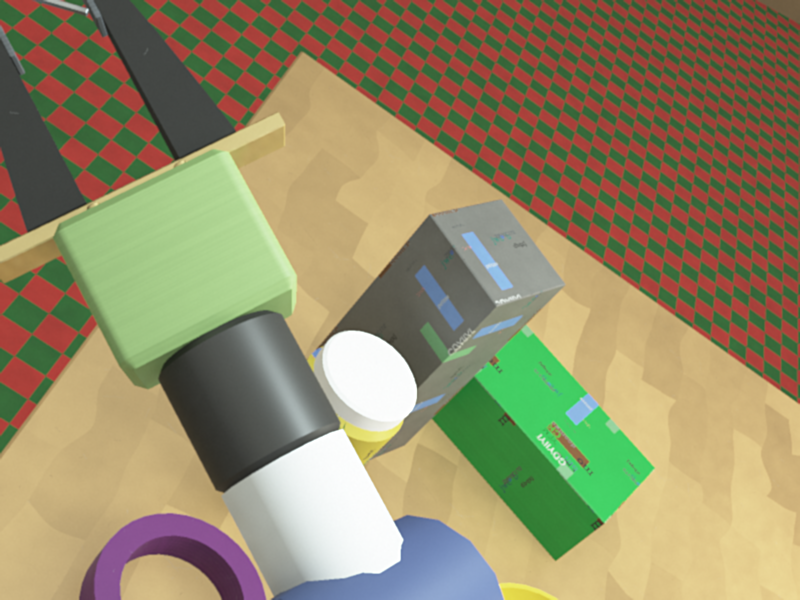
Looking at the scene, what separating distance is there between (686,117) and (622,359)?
2139 millimetres

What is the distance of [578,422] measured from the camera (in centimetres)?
92.4

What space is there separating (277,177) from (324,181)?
0.157 feet

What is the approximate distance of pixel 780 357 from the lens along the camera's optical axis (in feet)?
8.625

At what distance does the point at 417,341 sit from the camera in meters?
0.769

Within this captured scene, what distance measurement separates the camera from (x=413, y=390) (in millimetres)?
730

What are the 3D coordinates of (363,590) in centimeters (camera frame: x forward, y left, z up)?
(40.2, 1.2, -9.5)

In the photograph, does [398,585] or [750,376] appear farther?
[750,376]

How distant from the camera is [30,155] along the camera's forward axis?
444mm

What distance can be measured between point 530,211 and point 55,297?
1.084 meters

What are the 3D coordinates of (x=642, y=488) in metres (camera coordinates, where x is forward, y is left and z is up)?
(1.016, -0.201, -0.156)

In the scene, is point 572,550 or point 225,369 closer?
point 225,369

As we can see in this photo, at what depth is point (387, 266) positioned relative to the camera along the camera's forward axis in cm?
77.4

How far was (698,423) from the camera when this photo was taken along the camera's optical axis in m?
1.118

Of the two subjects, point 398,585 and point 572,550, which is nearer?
point 398,585

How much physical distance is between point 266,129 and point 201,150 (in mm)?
25

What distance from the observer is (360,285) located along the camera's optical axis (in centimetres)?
98.2

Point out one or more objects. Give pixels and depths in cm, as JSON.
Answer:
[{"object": "box", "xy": [453, 302], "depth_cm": 74.4}]
